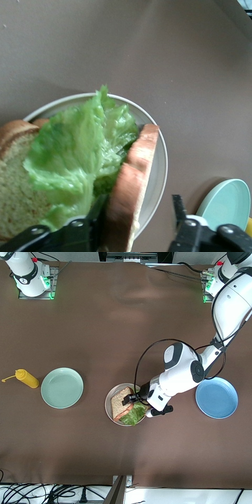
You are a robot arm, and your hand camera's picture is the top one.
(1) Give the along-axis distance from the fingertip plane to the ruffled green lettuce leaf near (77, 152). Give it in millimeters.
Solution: 17
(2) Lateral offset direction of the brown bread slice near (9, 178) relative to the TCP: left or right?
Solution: left
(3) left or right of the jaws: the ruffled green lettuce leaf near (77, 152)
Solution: left
